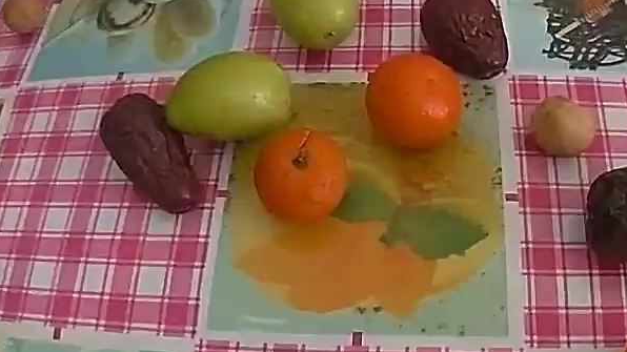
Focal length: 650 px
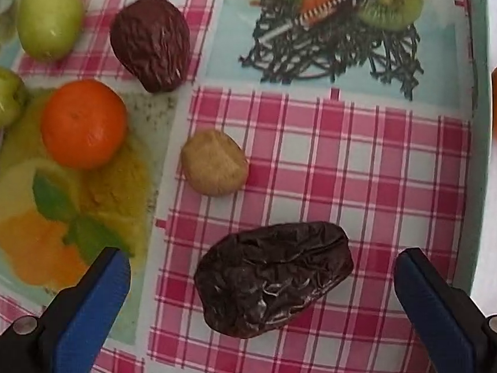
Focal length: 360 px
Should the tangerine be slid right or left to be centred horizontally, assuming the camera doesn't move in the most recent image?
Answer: right
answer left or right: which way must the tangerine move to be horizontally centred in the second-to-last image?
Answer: left
